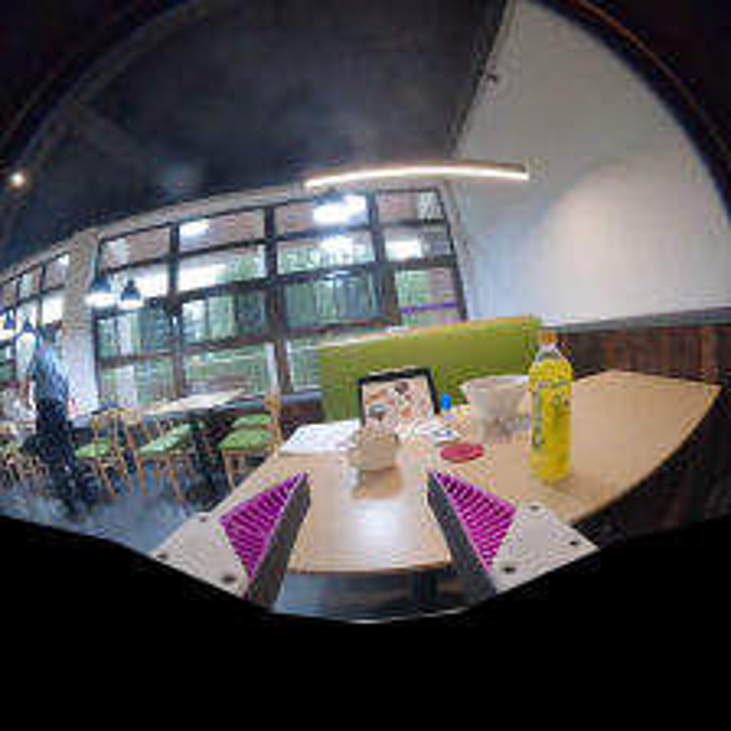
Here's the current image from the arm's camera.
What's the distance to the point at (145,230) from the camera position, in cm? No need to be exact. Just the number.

274

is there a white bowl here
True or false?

True.

